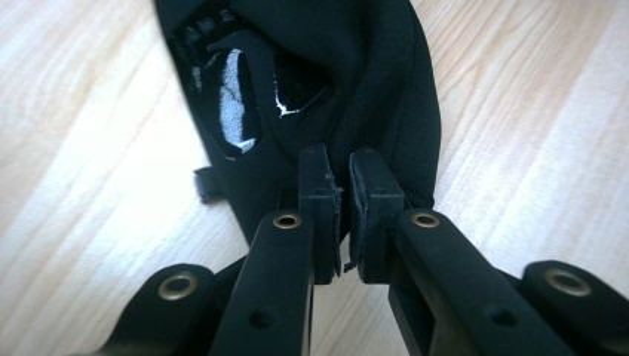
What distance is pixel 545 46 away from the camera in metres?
0.144

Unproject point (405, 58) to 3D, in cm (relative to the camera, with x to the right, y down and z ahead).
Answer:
(3.4, -4.5, 12.1)

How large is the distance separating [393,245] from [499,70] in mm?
109

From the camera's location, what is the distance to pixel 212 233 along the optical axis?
12.4cm

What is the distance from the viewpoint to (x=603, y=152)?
0.427 ft

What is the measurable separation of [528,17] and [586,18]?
0.025 metres

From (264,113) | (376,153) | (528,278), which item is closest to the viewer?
(528,278)

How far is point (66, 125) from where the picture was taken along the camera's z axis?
0.137m

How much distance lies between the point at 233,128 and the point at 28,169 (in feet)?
0.292

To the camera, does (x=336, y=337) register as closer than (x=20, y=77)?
Yes

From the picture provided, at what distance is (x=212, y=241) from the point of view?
0.123 metres

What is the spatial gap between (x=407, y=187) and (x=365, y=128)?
0.086ft

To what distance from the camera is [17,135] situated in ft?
0.446

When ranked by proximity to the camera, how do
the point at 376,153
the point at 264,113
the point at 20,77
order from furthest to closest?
the point at 20,77 → the point at 264,113 → the point at 376,153

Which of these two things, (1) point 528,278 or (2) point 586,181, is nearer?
(1) point 528,278

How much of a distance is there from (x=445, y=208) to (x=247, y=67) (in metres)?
0.096

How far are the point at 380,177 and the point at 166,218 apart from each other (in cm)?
8.6

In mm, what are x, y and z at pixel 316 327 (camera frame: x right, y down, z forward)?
(1, 53, 114)

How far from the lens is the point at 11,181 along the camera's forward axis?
13.0 cm

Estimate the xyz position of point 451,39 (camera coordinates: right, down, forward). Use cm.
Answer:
(6.3, -6.4, 14.6)

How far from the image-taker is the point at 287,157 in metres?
0.118

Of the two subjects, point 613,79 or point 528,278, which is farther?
point 613,79

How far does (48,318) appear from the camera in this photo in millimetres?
116
